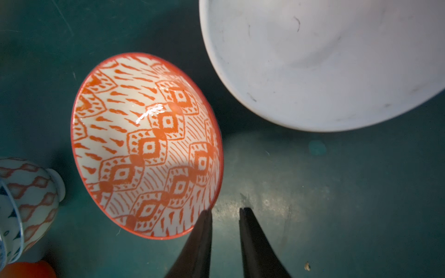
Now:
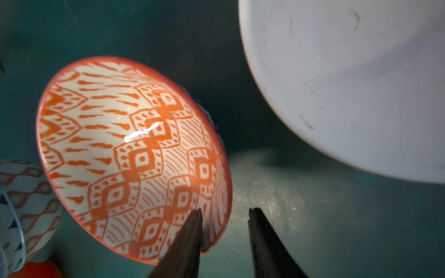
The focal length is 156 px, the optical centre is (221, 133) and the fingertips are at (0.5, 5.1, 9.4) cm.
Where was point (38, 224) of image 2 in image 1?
[35, 215]
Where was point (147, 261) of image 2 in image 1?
[141, 234]
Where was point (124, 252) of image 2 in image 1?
[121, 224]
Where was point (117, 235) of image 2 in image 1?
[118, 207]
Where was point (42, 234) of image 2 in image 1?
[39, 225]
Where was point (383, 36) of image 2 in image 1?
[318, 36]
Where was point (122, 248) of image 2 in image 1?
[120, 220]
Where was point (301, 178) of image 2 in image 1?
[269, 155]
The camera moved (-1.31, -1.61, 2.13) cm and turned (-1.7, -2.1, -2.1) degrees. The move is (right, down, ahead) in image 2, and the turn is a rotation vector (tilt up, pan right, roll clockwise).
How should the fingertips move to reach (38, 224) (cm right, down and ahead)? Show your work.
In image 1: (35, 215)
Lens distortion: small
Without the rotation = (35, 215) rotated by (1.7, 2.1, 2.1) degrees = (48, 200)
Disparity in y = 200 − 224 = -24 px
Pixels from centre = 200 − 133 = 67 px
Depth = (focal length × move down − pixels from centre × move ahead) ÷ disparity = (156 × (-1.61) − 67 × 2.13) ÷ (-24) = (-251.16 − 142.71) ÷ (-24) = -393.87 ÷ (-24) = 16.4 cm
Right of the camera ≈ -19.3 cm
Down from the camera ≈ 9.0 cm
Offset = (right, down, depth) − fingertips = (-19.3, 9.0, 16.4) − (0.5, 5.1, 9.4) = (-19.8, 3.9, 7.0) cm
Would closing now pinch that exact spot? no
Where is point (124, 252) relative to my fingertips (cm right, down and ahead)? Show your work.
In image 1: (121, 224)
Lens distortion: small
Without the rotation = (121, 224) rotated by (1.7, 2.1, 2.1) degrees = (127, 213)
Disparity in y = 213 − 252 = -39 px
Pixels from centre = 213 − 133 = 80 px
Depth = (focal length × move down − pixels from centre × move ahead) ÷ disparity = (156 × (-1.61) − 80 × 2.13) ÷ (-39) = (-251.16 − 170.4) ÷ (-39) = -421.56 ÷ (-39) = 10.8 cm
Right of the camera ≈ -6.8 cm
Down from the camera ≈ 7.7 cm
Offset = (right, down, depth) − fingertips = (-6.8, 7.7, 10.8) − (0.5, 5.1, 9.4) = (-7.3, 2.6, 1.4) cm
Would closing now pinch that exact spot? no
